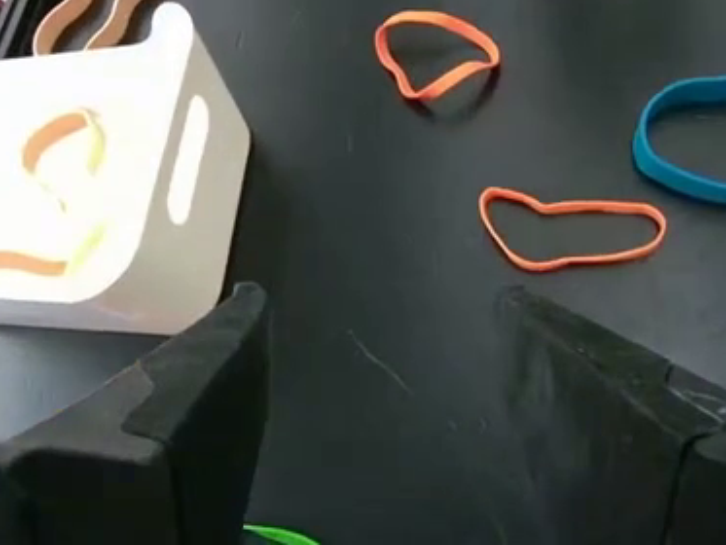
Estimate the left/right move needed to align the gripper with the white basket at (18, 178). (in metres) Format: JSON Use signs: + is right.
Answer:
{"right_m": -0.189}
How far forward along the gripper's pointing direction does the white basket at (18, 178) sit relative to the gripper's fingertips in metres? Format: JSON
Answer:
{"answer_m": 0.248}
